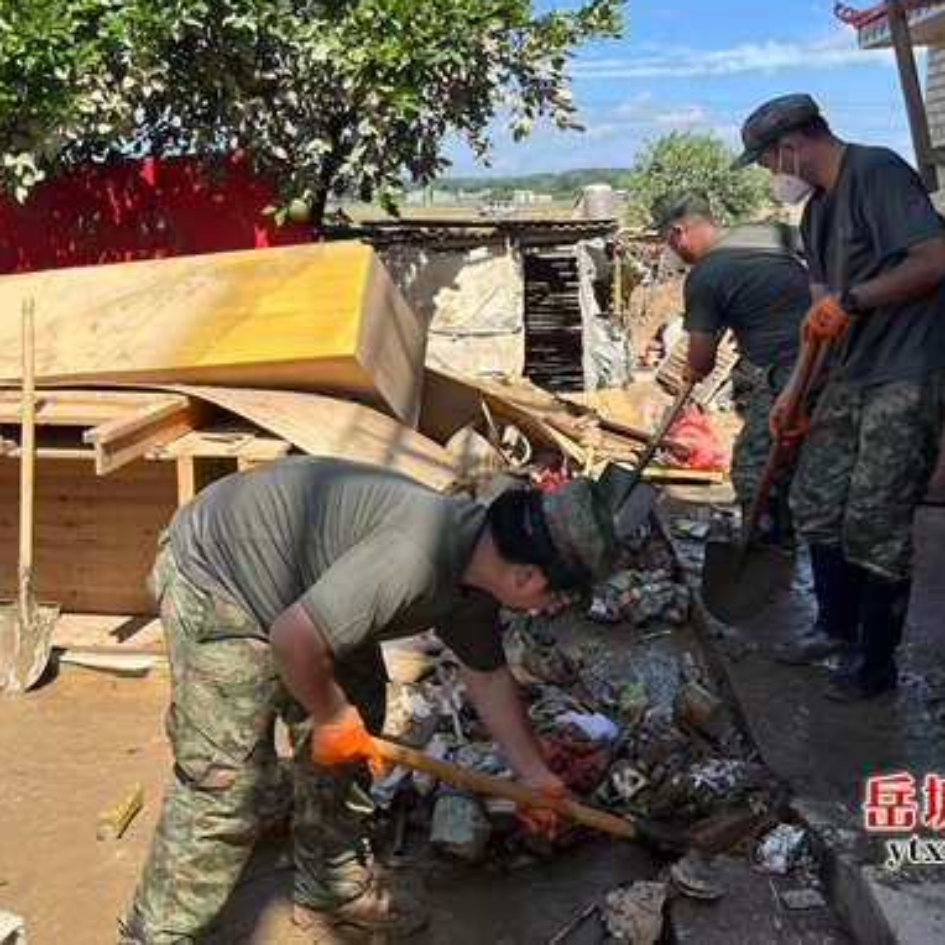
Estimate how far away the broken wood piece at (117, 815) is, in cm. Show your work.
Opposite edges: (138, 783), (100, 840)
Actual size ≈ 25.1 cm
Size in pixels = √((138 - 100)² + (840 - 783)²) = 69 px
Focal length ≈ 1170 px
Distance = focal length · actual size / size in pixels = 1170 · 25.1 / 69 = 425.6 cm
